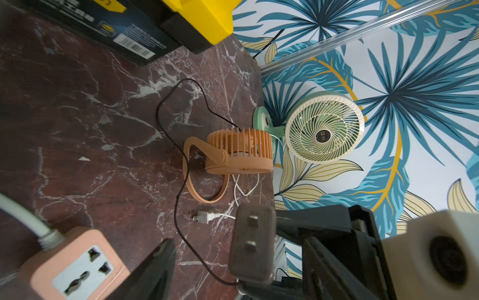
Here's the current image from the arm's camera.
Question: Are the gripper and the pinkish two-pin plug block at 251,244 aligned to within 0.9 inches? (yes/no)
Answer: yes

